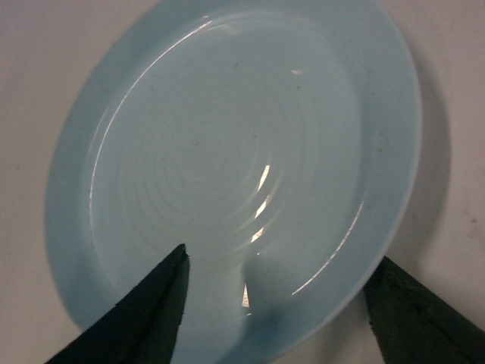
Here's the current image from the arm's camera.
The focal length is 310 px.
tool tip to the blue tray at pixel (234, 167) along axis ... 45 mm.
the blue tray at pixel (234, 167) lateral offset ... Left by 15 mm.
